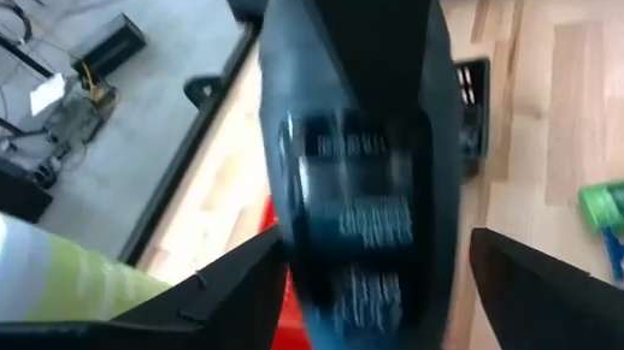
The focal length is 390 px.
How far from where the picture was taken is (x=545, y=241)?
0.954ft

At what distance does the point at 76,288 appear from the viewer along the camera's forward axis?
0.267m

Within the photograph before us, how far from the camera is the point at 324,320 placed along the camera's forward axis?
93 millimetres

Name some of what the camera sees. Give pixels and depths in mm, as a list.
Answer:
- red basket (288, 345): 328 mm

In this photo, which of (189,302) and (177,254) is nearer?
(189,302)

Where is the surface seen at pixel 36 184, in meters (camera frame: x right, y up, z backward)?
(-1.765, -0.063, -2.647)

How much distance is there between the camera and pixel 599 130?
315 mm

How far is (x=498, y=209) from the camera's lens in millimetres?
322

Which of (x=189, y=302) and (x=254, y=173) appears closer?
(x=189, y=302)

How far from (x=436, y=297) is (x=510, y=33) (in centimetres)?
42.7

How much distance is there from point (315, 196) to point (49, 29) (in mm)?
4847

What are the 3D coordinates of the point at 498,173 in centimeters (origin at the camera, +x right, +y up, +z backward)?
(16.8, 0.1, -33.9)

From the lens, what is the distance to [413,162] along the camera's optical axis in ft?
0.256

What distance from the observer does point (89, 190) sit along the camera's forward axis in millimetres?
2500

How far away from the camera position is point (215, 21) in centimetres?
299.3

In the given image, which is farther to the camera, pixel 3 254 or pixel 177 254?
pixel 177 254
